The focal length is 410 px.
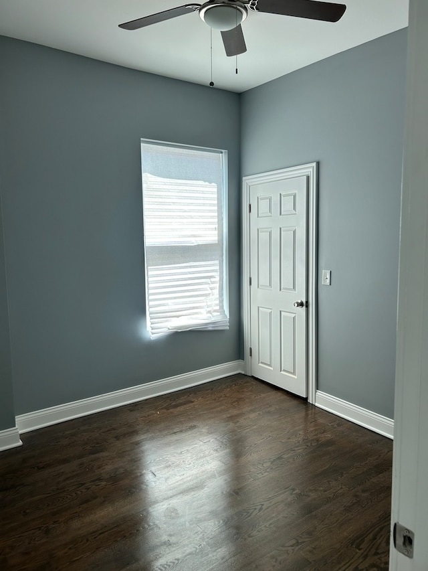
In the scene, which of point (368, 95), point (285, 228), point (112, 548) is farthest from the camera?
point (285, 228)

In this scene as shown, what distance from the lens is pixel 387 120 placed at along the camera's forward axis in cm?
299

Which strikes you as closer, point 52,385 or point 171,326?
point 52,385

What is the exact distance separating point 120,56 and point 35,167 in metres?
1.13

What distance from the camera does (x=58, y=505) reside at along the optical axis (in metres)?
2.39

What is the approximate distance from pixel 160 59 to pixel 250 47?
76 cm

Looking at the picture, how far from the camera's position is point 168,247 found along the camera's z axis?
3.89 metres

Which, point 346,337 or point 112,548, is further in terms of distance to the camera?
point 346,337

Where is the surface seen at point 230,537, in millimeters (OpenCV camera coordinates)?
(84, 1291, 2102)

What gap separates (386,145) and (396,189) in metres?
0.34

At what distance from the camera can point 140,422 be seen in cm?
342

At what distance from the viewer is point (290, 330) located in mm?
3895

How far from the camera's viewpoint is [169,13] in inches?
84.4

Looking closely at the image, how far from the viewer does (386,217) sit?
120 inches

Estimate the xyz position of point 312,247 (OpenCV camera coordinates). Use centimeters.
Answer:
(87, -34, 360)

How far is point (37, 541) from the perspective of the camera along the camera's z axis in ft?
6.87

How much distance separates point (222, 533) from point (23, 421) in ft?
6.27

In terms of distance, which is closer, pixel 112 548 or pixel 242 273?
pixel 112 548

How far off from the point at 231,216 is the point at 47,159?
6.14 feet

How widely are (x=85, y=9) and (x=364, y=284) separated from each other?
272cm

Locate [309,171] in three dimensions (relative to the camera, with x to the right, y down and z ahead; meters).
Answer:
(0.84, -0.99, 3.57)

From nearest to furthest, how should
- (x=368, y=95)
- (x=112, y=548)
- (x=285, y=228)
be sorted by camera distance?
(x=112, y=548)
(x=368, y=95)
(x=285, y=228)

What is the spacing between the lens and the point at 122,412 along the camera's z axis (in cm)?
360
